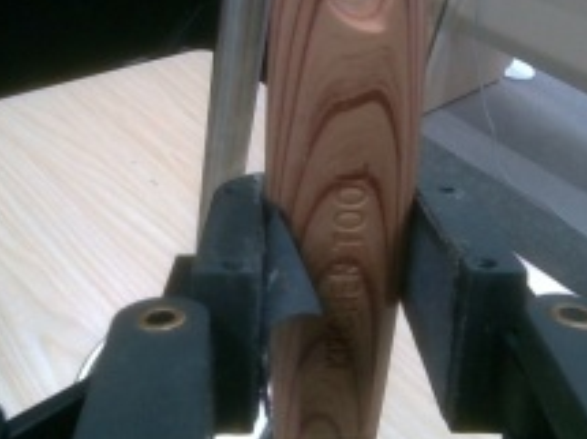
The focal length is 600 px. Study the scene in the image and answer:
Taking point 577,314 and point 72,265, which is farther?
point 72,265

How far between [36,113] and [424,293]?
1.776 ft

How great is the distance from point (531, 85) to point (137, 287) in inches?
85.04

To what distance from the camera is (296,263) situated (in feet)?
0.284

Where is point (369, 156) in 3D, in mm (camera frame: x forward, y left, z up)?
(88, -11, 9)

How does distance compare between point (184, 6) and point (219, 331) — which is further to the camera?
point (184, 6)

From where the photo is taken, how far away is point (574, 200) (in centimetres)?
175.7

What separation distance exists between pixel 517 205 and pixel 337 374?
5.587ft

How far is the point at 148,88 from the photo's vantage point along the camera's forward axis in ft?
2.012

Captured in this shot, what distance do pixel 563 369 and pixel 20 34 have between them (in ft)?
4.536

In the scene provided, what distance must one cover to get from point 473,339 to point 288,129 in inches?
1.52

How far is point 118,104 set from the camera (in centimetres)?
58.3

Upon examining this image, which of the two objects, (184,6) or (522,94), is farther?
(522,94)

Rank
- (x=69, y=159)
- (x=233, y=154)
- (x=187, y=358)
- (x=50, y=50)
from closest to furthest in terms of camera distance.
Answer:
1. (x=187, y=358)
2. (x=233, y=154)
3. (x=69, y=159)
4. (x=50, y=50)

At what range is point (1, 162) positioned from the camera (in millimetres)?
493

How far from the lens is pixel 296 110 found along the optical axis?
86 millimetres

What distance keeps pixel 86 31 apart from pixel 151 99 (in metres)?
0.877

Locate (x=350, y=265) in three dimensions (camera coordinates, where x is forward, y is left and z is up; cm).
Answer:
(9.4, -0.9, -0.7)

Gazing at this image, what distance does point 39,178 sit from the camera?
0.487 meters

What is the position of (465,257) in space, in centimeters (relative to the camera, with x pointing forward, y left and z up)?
(7.6, -2.2, -0.5)

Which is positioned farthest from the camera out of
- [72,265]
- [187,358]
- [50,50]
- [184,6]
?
[184,6]

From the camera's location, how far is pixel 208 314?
72 mm

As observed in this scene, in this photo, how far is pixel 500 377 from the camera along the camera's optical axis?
7.9cm
